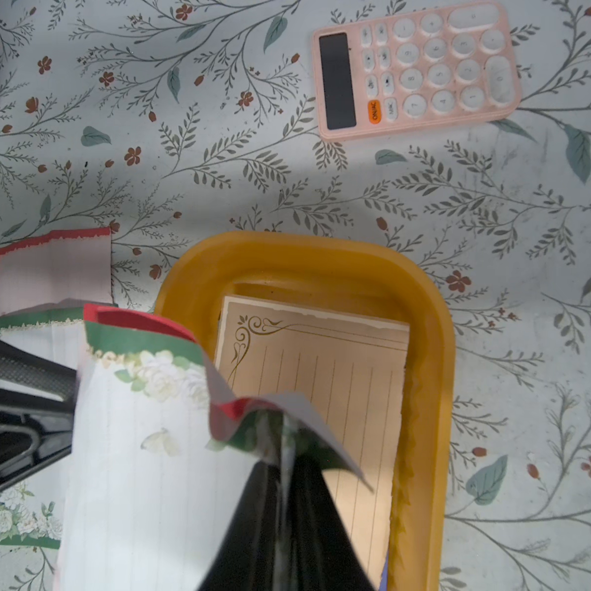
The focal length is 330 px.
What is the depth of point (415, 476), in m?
0.183
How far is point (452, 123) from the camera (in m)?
0.239
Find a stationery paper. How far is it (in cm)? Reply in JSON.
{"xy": [137, 434], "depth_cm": 11.2}
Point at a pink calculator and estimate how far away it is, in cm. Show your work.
Pixel: (414, 65)
Edges: (315, 85), (514, 56)
Apparent span = sqrt((514 - 315)**2 + (85 - 56)**2) = 201 px
Real span ~ 14.3 cm
Depth = focal length * real span / apparent span = 330 * 14.3 / 201 = 23.5 cm
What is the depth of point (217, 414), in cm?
10.9
